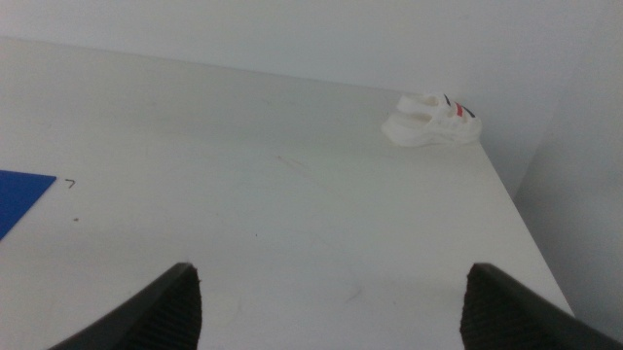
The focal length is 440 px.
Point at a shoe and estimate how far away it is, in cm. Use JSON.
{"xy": [430, 121], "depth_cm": 49.2}
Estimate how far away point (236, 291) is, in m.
0.301
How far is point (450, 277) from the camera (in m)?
0.342
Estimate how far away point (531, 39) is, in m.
0.592
